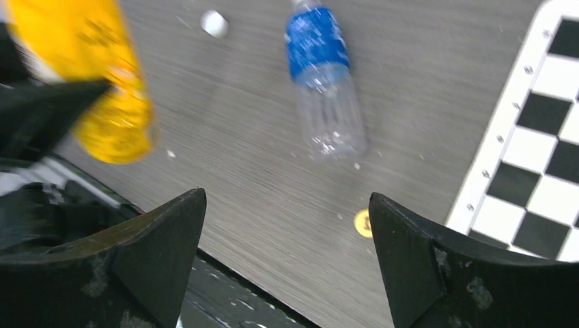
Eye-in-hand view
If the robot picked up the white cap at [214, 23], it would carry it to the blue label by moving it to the right in the frame.
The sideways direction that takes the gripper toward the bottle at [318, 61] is right.
